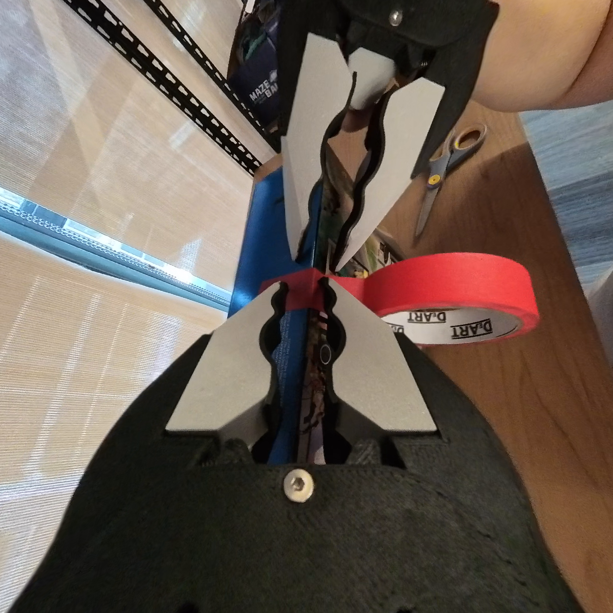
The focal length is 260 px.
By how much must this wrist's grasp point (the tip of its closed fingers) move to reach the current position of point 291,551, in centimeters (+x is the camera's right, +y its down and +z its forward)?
(-0.2, 5.5, -11.1)

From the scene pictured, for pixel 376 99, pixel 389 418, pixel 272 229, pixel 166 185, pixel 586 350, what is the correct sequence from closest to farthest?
pixel 389 418
pixel 376 99
pixel 272 229
pixel 586 350
pixel 166 185

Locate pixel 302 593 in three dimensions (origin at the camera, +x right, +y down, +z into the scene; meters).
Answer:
(-0.001, 0.043, 0.038)

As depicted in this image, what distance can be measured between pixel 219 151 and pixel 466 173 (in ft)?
2.037

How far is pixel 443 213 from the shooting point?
391 millimetres

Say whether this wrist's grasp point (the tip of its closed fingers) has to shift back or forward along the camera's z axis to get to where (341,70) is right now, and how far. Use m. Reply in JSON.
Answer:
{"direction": "back", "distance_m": 0.035}

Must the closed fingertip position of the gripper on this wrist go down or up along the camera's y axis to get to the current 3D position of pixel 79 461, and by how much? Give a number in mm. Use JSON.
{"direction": "down", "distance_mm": 241}

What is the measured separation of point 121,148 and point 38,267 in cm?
28.3

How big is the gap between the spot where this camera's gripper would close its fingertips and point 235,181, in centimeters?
71.1

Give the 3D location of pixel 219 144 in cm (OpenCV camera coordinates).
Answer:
(-24.0, -44.8, 71.3)

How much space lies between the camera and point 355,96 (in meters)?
0.142

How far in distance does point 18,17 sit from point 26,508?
0.731 m

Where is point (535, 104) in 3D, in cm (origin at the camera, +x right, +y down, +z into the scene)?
(24.7, -21.8, 27.8)

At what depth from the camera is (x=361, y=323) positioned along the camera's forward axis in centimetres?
9.9

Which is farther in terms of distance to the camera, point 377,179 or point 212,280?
point 212,280

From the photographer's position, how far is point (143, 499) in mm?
49

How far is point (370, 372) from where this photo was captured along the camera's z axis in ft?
0.260

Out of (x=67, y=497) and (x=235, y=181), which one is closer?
(x=67, y=497)

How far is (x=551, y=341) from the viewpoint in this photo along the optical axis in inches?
10.67

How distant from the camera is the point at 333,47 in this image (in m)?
0.115

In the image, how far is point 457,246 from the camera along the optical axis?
1.187 ft

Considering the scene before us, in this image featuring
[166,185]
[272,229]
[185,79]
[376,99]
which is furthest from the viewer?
[185,79]

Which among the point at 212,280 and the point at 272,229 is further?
the point at 212,280

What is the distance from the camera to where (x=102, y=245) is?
17.79 inches

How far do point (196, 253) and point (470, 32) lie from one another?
0.588 metres

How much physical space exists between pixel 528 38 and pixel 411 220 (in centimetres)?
22.1

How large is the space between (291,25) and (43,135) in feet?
1.750
